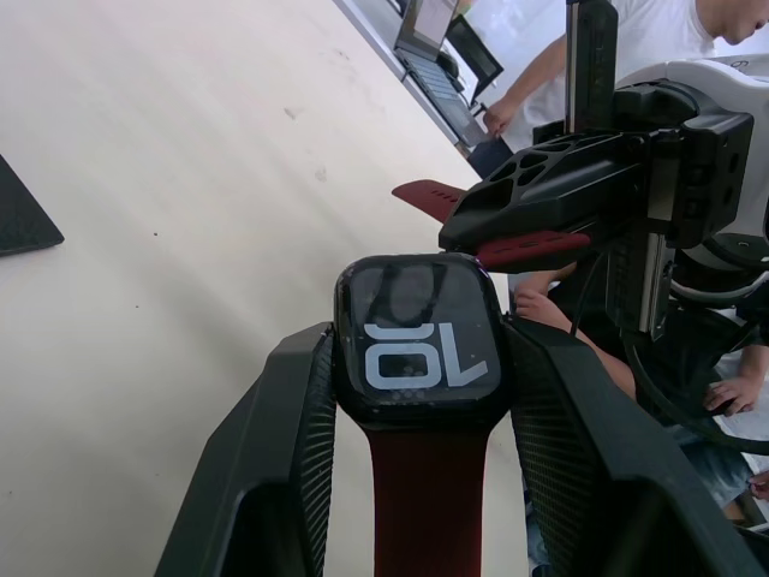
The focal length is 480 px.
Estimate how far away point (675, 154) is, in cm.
13.7
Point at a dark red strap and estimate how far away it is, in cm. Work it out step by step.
Pixel: (428, 474)
Edge pixels: (375, 504), (481, 504)
Size in pixels = 481 - 375 = 106 px
Actual size ≈ 2.1 cm
Distance = focal length · actual size / size in pixels = 480 · 2.1 / 106 = 9.5 cm
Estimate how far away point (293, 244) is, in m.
0.25
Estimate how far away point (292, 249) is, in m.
0.25
